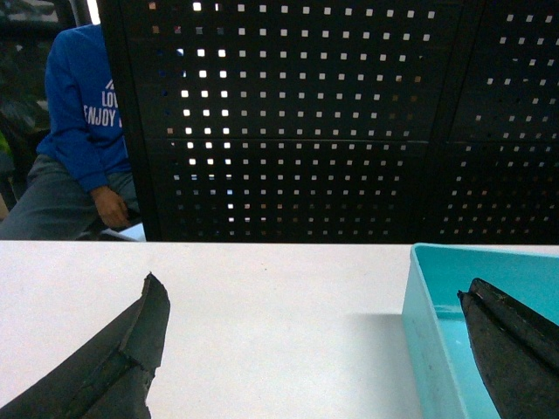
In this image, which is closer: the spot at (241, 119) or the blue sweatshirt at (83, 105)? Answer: The spot at (241, 119).
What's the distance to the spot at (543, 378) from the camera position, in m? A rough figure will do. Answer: 0.07 m from the camera.
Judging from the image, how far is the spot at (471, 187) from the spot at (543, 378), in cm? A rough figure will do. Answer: My estimate is 82 cm.
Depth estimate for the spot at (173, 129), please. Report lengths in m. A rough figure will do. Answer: The spot at (173, 129) sits about 0.69 m away.
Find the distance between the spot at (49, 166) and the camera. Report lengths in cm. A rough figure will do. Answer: Roughly 110 cm.
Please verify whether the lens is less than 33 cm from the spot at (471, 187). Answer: No
